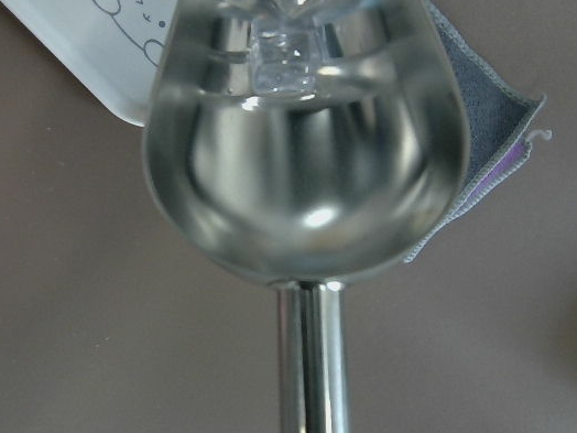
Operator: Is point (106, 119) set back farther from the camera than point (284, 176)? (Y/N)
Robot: Y
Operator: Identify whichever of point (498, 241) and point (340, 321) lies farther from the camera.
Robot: point (498, 241)
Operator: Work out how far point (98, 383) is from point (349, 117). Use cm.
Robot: approximately 28.0 cm
